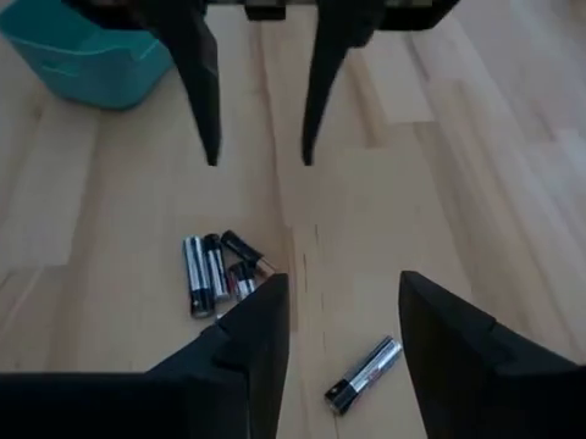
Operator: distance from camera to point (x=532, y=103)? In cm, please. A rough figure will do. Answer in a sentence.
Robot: That's 34 cm.
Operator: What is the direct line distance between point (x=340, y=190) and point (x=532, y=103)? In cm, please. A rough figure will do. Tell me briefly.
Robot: Straight line: 20 cm.
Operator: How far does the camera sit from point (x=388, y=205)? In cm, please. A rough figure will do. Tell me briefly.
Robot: Estimated at 28 cm.
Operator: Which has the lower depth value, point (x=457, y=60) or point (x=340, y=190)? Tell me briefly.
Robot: Point (x=340, y=190), by the look of it.
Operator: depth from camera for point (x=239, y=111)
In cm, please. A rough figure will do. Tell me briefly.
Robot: 33 cm or so.
